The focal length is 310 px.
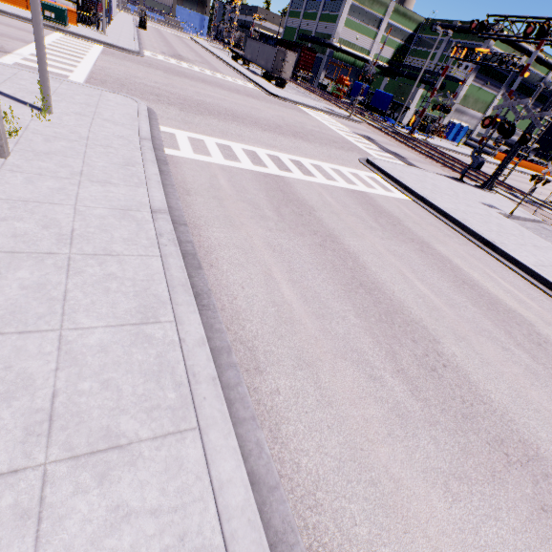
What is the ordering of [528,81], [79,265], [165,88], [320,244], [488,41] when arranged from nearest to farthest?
[79,265], [320,244], [165,88], [488,41], [528,81]

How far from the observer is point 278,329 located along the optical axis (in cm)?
479

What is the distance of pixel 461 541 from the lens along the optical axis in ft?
10.4

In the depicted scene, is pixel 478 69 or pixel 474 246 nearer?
pixel 474 246

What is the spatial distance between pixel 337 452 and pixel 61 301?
3.75 m

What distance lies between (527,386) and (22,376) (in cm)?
764

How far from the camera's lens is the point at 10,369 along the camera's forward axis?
2.82 m

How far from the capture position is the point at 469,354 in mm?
5897

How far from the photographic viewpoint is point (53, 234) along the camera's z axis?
450 centimetres

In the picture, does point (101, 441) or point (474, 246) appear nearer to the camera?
point (101, 441)

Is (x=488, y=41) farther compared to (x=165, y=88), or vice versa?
(x=488, y=41)

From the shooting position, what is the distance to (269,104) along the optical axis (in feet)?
80.1

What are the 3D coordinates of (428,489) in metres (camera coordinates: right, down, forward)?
(1.74, 2.46, 3.51)

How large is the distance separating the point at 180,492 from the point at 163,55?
3571 cm

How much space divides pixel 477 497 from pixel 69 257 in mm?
6065

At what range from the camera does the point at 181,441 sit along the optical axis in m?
2.80

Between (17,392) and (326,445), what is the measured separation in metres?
3.20

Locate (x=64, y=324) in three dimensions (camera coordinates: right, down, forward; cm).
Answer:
(-242, 55, 338)

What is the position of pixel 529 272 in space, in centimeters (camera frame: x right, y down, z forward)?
(837, -9, 1047)

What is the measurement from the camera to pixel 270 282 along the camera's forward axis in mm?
5733

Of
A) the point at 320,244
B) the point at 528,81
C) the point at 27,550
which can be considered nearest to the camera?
the point at 27,550

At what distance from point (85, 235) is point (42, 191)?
152 centimetres

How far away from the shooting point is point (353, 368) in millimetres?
4655
